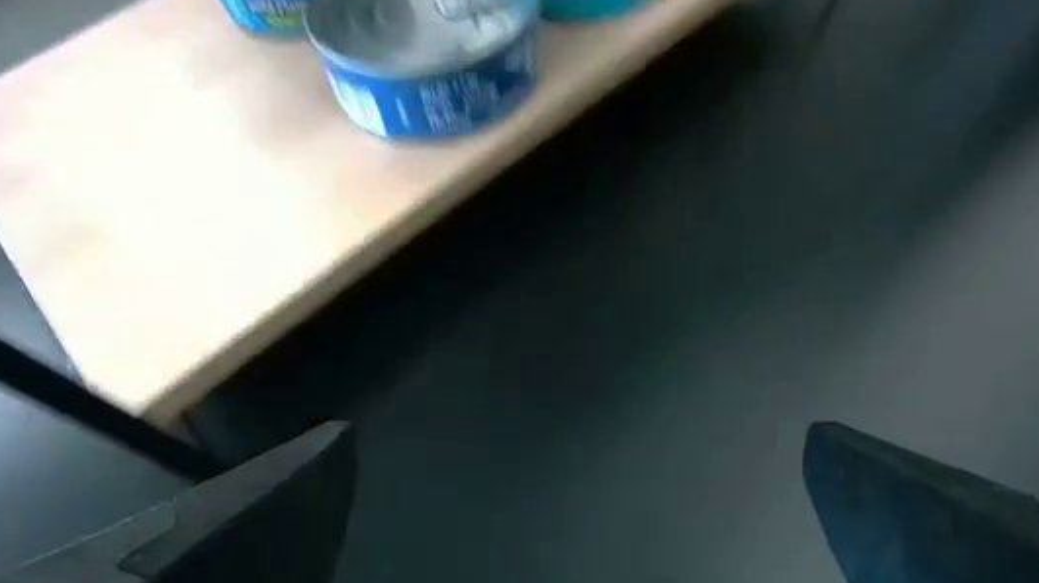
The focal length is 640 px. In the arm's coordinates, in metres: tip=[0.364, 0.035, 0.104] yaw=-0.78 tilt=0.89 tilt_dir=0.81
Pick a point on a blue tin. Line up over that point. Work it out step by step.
Blue tin: at (427, 57)
Where the gripper would land: (569, 571)
Gap right in the picture ≈ -0.044 m
Gap up in the picture ≈ 0.152 m
Picture right, in the arm's axes = (cos(yaw), sin(yaw)) = (cos(-0.78), sin(-0.78)) = (0.711, -0.703)
Picture up, in the arm's axes = (-sin(yaw), cos(yaw)) = (0.703, 0.711)
Move = gap right * picture right + gap up * picture up = -0.044 * (0.711, -0.703) + 0.152 * (0.703, 0.711) = (0.076, 0.139) m
Target = tip + move = (0.364, 0.035) + (0.076, 0.139) = (0.440, 0.174) m
Distance to move = sqrt(0.076^2 + 0.139^2) = 0.158 m
Already lined up (within 0.02 m)? 0.158 >= 0.02, so no
